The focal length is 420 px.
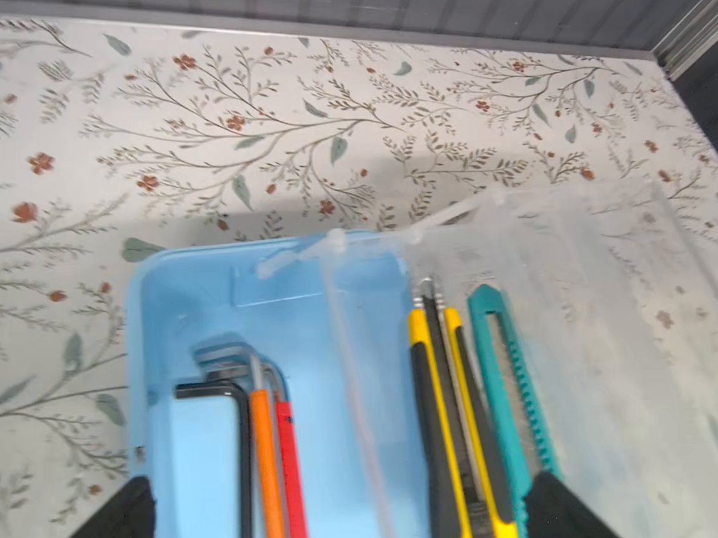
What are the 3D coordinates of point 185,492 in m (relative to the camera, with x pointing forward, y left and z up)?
(0.240, 0.099, -0.118)

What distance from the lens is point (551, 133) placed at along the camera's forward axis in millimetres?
468

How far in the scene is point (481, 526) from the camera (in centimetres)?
19.2

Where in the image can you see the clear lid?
(684, 336)

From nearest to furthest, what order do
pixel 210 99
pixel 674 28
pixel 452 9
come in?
pixel 210 99 → pixel 452 9 → pixel 674 28

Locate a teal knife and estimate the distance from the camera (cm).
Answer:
(514, 375), 23.9 cm

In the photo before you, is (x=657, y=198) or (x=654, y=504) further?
(x=657, y=198)

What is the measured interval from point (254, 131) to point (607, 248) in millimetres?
344

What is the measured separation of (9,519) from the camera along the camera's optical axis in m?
0.22

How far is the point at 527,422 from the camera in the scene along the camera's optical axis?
0.23 meters

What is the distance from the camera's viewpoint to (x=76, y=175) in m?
0.30

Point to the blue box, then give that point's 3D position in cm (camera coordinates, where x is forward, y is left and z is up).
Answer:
(193,298), at (26.4, 10.5, -1.7)

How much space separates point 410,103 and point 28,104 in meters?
0.33

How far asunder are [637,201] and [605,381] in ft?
0.67

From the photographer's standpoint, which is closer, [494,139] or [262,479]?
[262,479]

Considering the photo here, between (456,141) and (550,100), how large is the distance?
15.4cm

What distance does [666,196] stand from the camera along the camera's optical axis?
1.552ft

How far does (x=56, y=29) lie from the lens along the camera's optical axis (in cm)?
35.0

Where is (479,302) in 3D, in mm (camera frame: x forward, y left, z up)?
(248, -69, -18)

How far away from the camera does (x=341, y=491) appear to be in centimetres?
26.5
